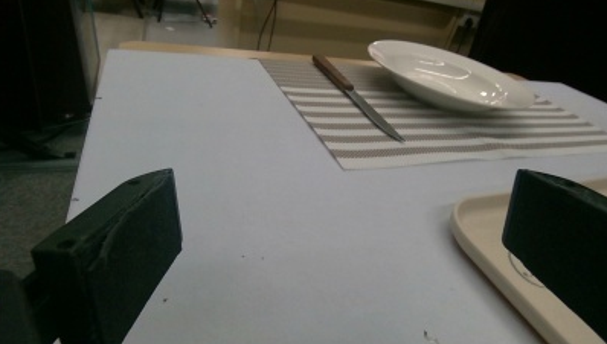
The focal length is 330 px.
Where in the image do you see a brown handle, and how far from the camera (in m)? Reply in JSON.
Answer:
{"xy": [334, 76], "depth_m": 0.397}

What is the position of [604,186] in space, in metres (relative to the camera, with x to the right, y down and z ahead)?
(0.283, 0.014, 0.305)

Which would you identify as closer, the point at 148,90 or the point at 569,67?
the point at 148,90

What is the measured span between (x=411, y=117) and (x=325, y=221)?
209 millimetres

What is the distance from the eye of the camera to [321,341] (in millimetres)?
141

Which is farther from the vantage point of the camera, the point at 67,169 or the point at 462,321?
the point at 67,169

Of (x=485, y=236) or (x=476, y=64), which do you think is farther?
(x=476, y=64)

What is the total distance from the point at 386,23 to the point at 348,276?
1.802m

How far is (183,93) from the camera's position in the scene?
0.986 ft

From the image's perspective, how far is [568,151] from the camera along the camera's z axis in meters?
0.376

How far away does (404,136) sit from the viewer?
319 mm

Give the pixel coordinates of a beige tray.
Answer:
(510, 273)

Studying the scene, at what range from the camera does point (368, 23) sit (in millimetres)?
1692

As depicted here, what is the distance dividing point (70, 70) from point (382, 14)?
140.2 centimetres

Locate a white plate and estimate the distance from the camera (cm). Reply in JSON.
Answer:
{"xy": [449, 75], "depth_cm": 48.1}

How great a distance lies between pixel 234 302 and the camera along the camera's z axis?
0.488 ft

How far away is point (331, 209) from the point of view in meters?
0.211

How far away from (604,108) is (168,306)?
28.91 inches

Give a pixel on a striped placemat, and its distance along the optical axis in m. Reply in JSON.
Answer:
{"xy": [455, 133], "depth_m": 0.351}

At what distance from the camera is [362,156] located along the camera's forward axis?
27.2cm

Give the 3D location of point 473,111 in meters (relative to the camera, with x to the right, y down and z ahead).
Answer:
(0.201, -0.071, 0.389)
